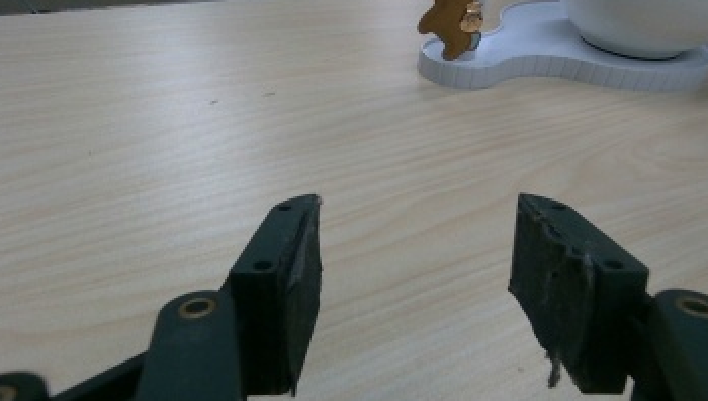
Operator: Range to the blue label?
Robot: Not in frame.
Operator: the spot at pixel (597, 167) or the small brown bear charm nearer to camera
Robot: The spot at pixel (597, 167).
